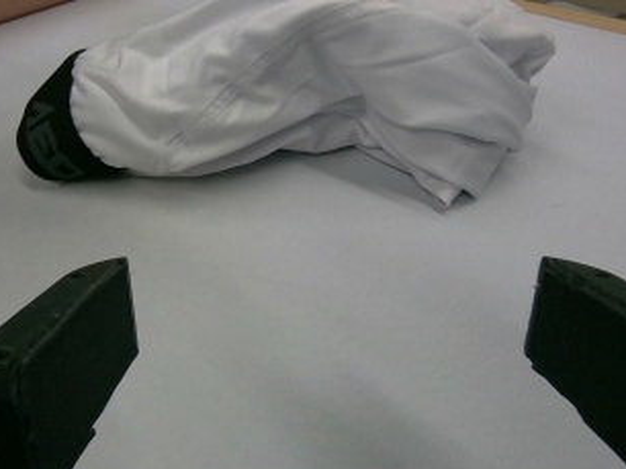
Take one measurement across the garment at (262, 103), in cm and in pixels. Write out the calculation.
Actual size ≈ 22.2 cm
Edges: (29, 103), (530, 103)
Apparent size = 530 - 29 = 501 px
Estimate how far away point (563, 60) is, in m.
0.297
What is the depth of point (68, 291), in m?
0.075
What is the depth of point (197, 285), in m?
0.170
